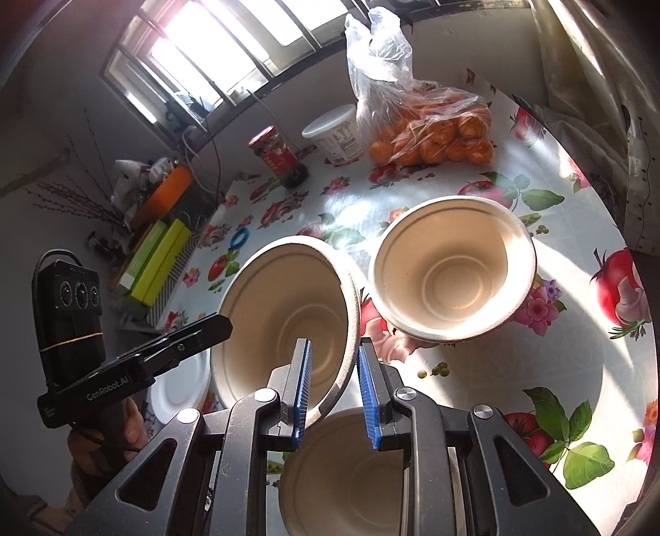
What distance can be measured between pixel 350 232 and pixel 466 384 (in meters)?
0.23

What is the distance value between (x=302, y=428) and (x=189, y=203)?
856 millimetres

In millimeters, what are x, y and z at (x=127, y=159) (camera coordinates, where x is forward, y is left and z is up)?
(639, 753, 453)

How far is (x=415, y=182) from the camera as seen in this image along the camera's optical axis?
0.32 m

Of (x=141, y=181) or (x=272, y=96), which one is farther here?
(x=141, y=181)

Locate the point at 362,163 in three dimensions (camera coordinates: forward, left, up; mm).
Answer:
(423, -60, 213)

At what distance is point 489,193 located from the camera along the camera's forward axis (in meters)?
0.24

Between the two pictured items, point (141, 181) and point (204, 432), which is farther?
point (141, 181)

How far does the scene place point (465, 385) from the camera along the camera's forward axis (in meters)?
0.16

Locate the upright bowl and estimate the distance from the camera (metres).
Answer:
[453,268], 0.212 metres

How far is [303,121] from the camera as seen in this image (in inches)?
21.29

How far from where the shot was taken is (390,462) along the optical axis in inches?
6.02

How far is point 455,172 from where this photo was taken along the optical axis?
28.3 cm

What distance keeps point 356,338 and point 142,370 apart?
0.12 m

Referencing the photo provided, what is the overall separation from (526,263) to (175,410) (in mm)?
463

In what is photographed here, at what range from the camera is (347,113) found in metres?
0.38

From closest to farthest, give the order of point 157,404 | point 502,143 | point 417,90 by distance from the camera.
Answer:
point 502,143 → point 417,90 → point 157,404

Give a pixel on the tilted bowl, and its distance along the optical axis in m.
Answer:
[284,322], 0.199 m

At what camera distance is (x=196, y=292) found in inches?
19.84
